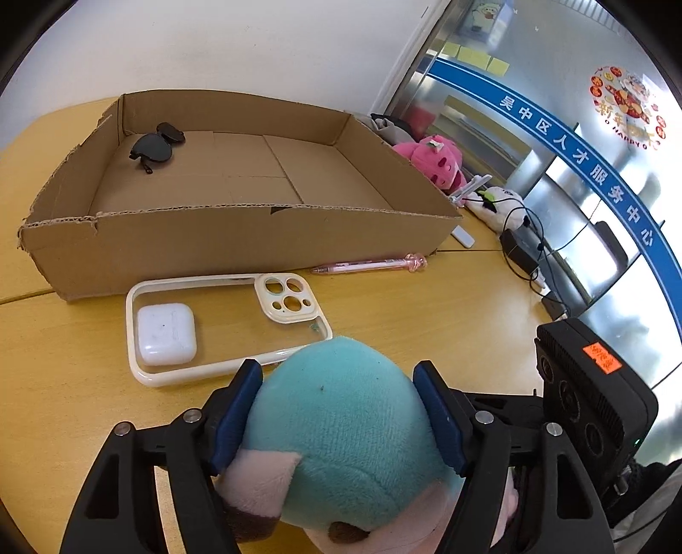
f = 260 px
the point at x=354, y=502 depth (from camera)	6.1 centimeters
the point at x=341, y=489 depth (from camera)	6.3 centimeters
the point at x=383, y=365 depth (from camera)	10.2 centimeters
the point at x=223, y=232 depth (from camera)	15.0 centimeters
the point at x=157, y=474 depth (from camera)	9.8 centimeters
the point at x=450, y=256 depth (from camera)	39.9 centimeters
